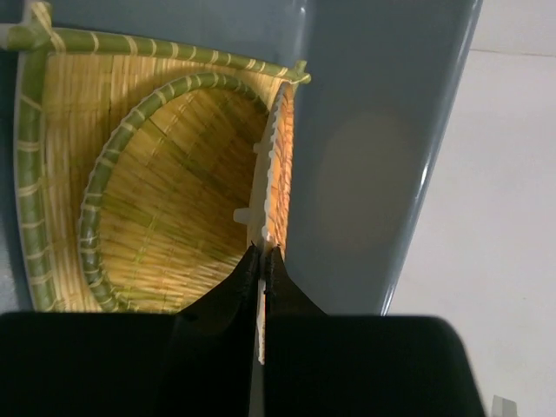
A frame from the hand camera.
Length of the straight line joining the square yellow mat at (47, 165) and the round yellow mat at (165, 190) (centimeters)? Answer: 6.9
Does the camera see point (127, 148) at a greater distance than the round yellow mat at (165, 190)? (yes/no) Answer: no
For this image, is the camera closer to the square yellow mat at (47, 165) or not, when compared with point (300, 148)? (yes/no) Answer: yes
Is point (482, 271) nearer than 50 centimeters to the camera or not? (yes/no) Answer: no
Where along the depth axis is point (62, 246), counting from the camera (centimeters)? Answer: 17.5
